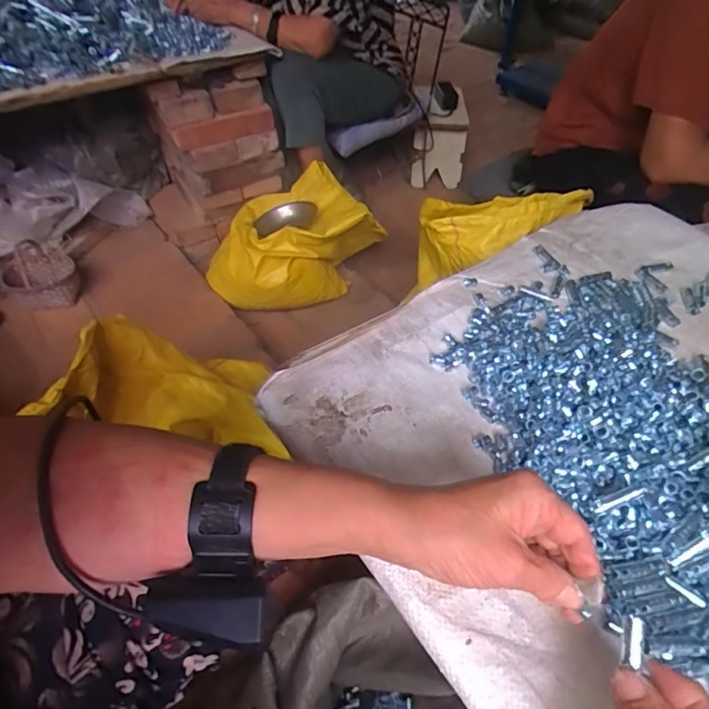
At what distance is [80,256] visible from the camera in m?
1.339

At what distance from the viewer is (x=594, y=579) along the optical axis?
10.66 inches

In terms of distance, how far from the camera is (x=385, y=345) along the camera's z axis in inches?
19.87

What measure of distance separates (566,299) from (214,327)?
878 millimetres

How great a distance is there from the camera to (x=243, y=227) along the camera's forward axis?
1.238 meters

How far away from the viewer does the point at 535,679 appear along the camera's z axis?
0.303m

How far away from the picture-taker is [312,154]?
53.53 inches

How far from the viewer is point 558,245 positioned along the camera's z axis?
24.92 inches

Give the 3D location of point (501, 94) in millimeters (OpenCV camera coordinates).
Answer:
(724, -1286, 2367)

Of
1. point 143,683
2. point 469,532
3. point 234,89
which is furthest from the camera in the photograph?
point 234,89

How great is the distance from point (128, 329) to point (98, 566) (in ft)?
1.361

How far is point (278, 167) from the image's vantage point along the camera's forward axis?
1309 mm

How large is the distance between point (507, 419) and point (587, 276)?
257 mm

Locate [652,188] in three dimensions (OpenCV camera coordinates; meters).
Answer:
(0.522, -0.291, 0.838)

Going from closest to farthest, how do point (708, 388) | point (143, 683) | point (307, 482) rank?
1. point (307, 482)
2. point (143, 683)
3. point (708, 388)

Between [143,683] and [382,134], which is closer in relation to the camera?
[143,683]

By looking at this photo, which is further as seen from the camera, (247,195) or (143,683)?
(247,195)

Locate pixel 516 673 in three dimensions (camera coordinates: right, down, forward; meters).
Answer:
(0.103, 0.203, 0.305)

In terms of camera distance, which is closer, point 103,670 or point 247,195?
point 103,670

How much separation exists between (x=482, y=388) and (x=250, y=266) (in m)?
0.812

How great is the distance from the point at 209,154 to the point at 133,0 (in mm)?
490

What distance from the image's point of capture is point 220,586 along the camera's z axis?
26.6cm

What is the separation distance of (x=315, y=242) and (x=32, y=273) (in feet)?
2.393
